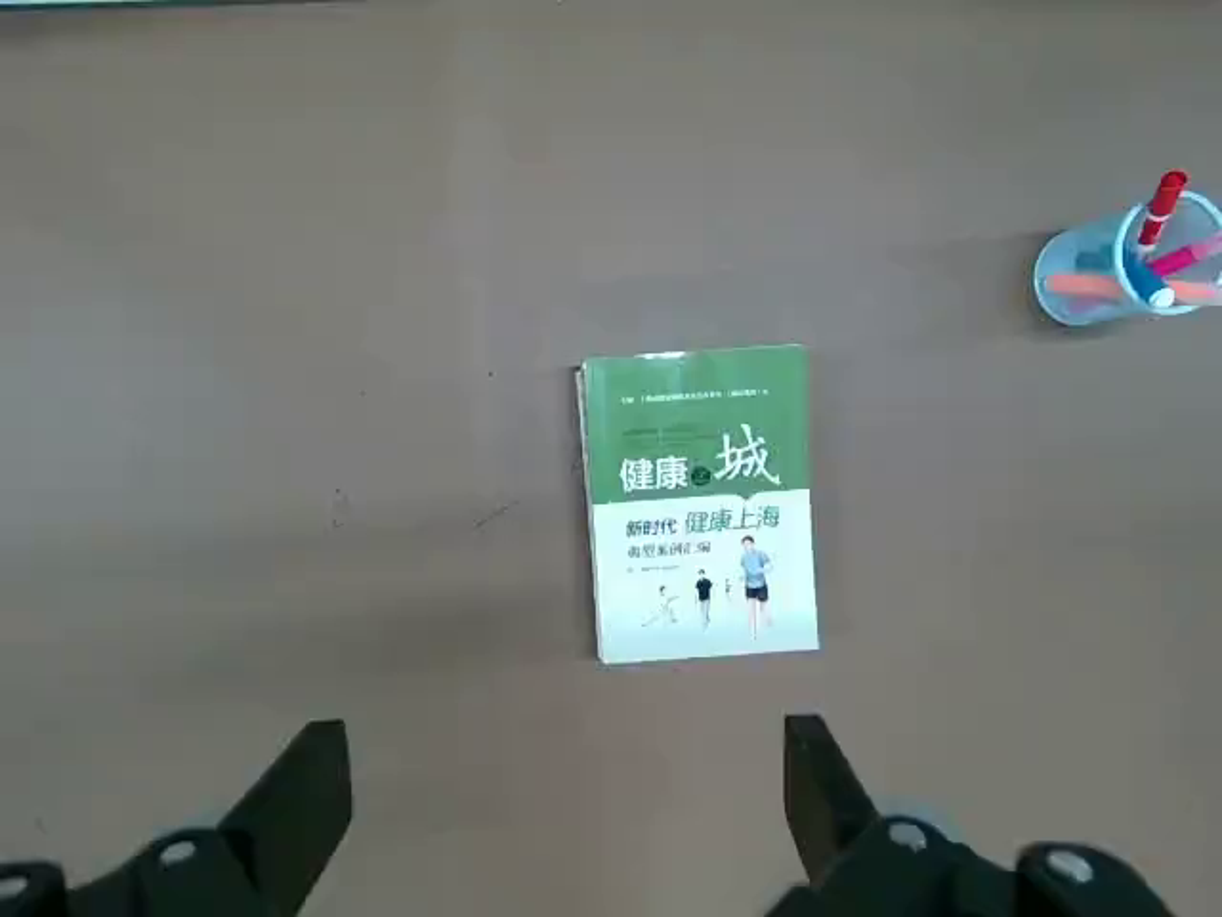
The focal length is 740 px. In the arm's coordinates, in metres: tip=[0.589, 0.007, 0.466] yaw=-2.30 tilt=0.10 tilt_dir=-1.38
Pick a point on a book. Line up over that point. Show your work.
Book: pixel (697, 434)
Spot straight below the gripper: (572, 507)
Offset right in the image ~ 0.097 m
Offset up in the image ~ 0.060 m
Image right, in the arm's axes = (cos(yaw), sin(yaw)) = (cos(-2.30), sin(-2.30)) = (-0.666, -0.746)
Image up, in the arm's axes = (-sin(yaw), cos(yaw)) = (0.746, -0.666)
Move = offset right * image right + offset up * image up = 0.097 * (-0.666, -0.746) + 0.060 * (0.746, -0.666) = (-0.020, -0.112) m
Target = tip + move = (0.589, 0.007) + (-0.020, -0.112) = (0.569, -0.105) m
Length of the move = sqrt((-0.020)**2 + (-0.112)**2) = 0.114 m
Lined up before moving (within 0.02 m)? 0.114 >= 0.02, so no
